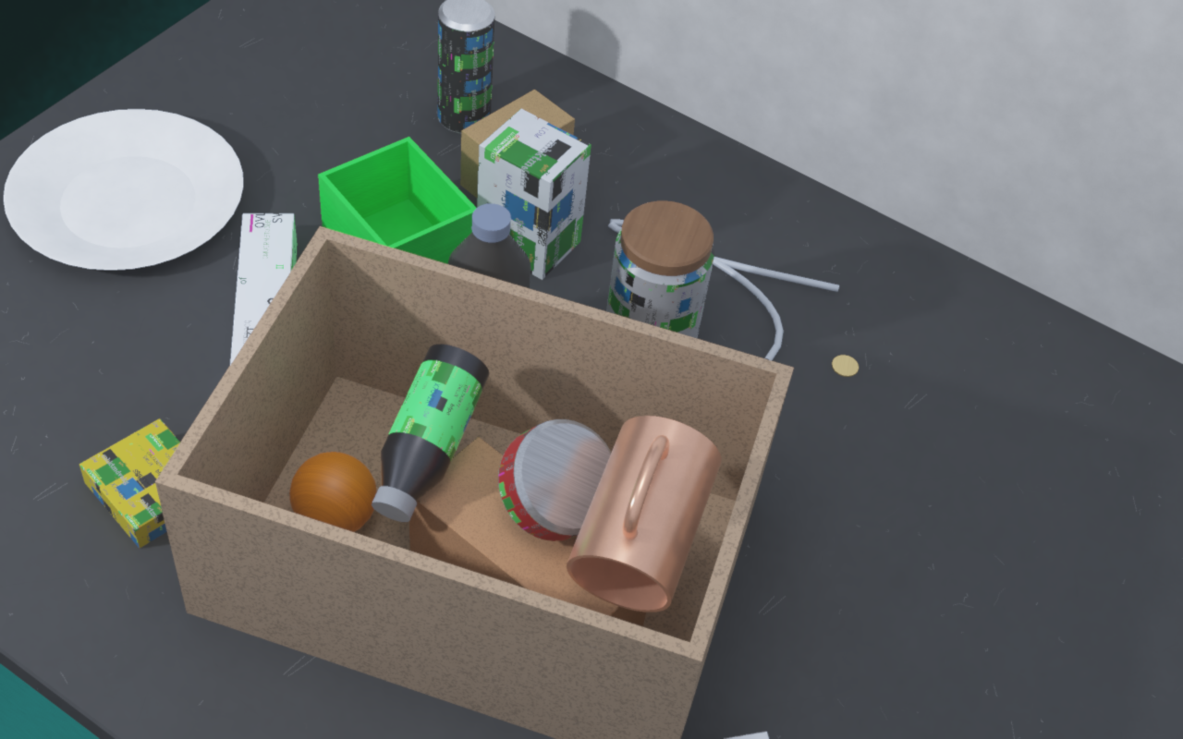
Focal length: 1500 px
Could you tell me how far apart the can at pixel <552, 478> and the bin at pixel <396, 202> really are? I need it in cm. about 45.0 cm
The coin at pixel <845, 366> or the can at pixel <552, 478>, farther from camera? the coin
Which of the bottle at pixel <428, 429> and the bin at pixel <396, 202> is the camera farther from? the bin
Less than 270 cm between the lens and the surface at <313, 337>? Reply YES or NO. YES
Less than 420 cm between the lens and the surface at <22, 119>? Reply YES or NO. YES
